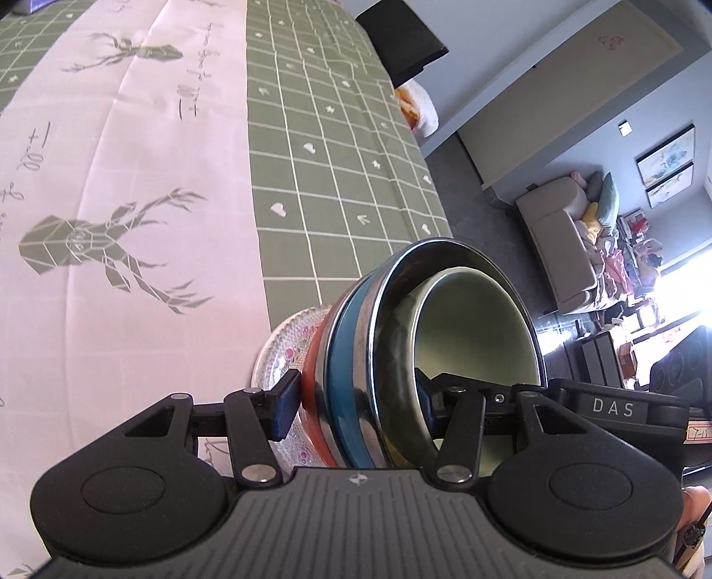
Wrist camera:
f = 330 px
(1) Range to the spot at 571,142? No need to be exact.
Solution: 183 cm
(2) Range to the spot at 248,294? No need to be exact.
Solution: 25 cm
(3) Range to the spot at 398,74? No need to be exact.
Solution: 58 cm
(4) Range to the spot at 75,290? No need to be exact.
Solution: 17 cm
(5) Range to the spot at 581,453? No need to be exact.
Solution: 6 cm
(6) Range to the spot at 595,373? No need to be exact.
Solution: 217 cm
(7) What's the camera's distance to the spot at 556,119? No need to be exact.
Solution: 185 cm
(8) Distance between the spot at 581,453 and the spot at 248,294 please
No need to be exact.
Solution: 24 cm
